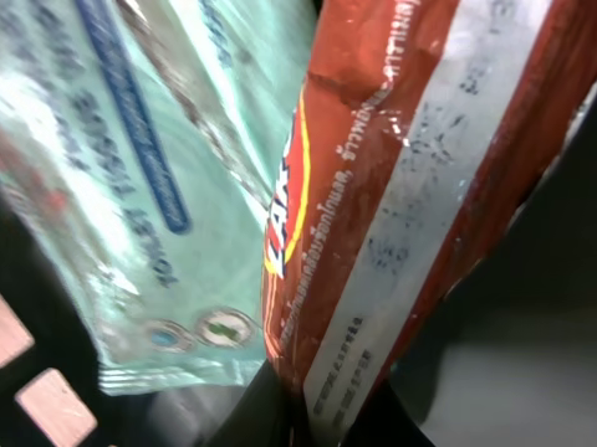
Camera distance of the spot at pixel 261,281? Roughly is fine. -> 8 centimeters
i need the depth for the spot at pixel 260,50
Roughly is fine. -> 7 centimeters
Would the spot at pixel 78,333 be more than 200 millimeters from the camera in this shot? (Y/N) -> N
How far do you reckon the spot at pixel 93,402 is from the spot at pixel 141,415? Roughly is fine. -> 2 centimeters
